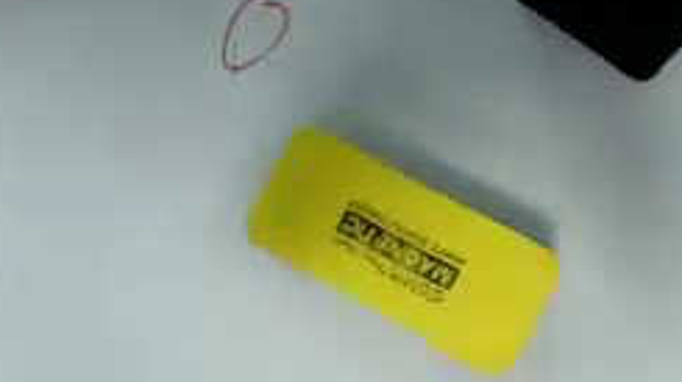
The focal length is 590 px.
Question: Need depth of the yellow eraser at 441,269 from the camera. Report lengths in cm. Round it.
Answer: 20 cm

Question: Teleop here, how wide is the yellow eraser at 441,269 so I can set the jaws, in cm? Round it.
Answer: 5 cm

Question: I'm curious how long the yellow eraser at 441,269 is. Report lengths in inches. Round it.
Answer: 4 in

